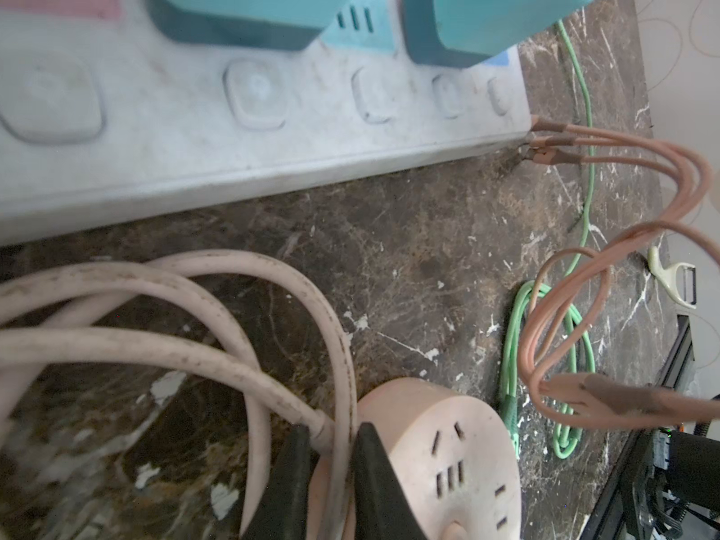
Of pixel <7, 499> and the hub at pixel <441, 449>, the one in front from the camera's view is pixel <7, 499>.
The segment joining the white power strip at pixel <183, 154> and the hub at pixel <441, 449> has a length of 120mm.
From the lens, pixel <235, 105> is about 71mm away.
Measured from the camera, the farther of the white power strip at pixel <183, 154> and pixel <565, 456> is pixel <565, 456>.
The photo places pixel <287, 243> at a depth of 111mm.
Seen from the camera, pixel <546, 227> lies at a depth of 250mm.
Pixel <320, 338> appears at a camera distance of 118mm.
The distance from the camera to pixel <306, 266> is 116mm.
